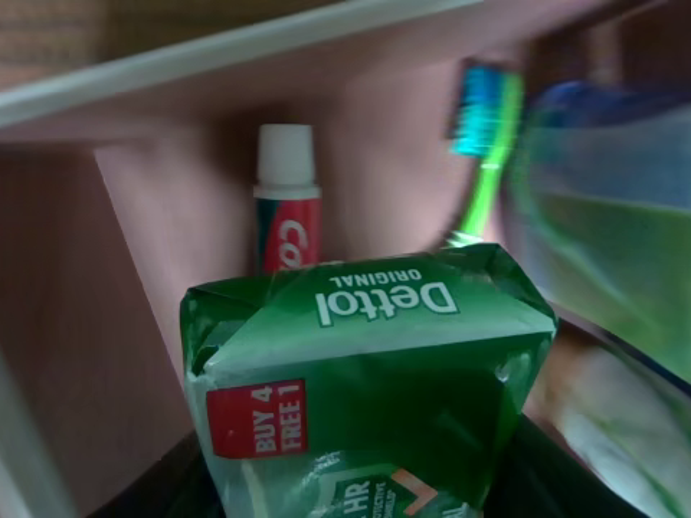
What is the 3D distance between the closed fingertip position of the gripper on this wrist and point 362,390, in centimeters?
3.9

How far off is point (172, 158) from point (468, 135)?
0.338 feet

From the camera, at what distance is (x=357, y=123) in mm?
163

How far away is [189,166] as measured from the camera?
0.160 m

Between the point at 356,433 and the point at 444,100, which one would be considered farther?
the point at 444,100

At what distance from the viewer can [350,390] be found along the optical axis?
59mm

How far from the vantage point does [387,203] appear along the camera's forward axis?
0.559 ft

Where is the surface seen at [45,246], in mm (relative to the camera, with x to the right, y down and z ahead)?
(-72, -3, 112)

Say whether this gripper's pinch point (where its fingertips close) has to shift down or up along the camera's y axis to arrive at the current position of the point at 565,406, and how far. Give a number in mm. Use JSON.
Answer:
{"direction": "down", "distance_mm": 19}

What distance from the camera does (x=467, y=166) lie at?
0.171 metres

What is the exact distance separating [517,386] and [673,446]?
93 millimetres

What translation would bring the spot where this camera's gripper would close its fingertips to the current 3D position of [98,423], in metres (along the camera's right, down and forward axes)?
(-0.061, 0.007, 0.021)

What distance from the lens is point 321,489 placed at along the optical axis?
6.8cm

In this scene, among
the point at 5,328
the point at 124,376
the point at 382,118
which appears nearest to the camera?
the point at 5,328

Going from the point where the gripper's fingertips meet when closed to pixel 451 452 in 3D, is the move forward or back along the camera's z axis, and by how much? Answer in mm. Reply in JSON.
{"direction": "back", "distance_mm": 28}

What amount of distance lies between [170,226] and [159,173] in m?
0.018

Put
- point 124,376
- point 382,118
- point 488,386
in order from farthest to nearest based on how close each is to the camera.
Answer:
point 382,118 → point 124,376 → point 488,386

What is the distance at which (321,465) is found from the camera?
66 mm

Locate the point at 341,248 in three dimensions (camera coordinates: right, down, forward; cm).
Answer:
(-0.1, -0.4, 17.2)

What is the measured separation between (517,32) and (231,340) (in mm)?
145

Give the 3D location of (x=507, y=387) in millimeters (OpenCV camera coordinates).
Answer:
(22, 17, 62)

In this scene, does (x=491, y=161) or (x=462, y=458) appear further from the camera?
(x=491, y=161)

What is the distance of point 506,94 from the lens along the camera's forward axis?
0.163 meters

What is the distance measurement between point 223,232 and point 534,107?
116 millimetres

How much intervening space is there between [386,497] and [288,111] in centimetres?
12.7

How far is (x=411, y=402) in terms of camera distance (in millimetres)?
62

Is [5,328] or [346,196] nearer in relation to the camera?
[5,328]
